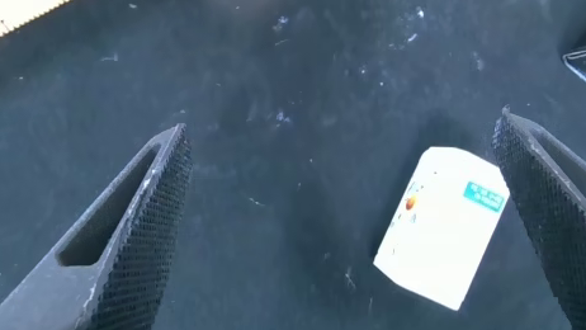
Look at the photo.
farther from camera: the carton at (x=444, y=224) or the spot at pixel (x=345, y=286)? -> The spot at pixel (x=345, y=286) lies farther out.
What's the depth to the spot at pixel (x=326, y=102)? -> The depth is 24.1 centimeters.
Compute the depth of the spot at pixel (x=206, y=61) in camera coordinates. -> The depth is 23.3 centimeters.
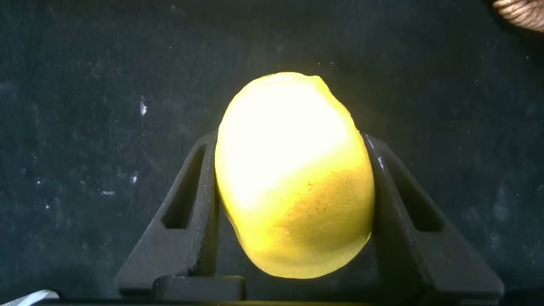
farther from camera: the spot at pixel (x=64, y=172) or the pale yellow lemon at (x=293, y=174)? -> The spot at pixel (x=64, y=172) lies farther out.
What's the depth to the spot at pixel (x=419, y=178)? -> The depth is 13.4 centimeters.
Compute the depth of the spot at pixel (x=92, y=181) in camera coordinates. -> The depth is 13.9 centimeters.
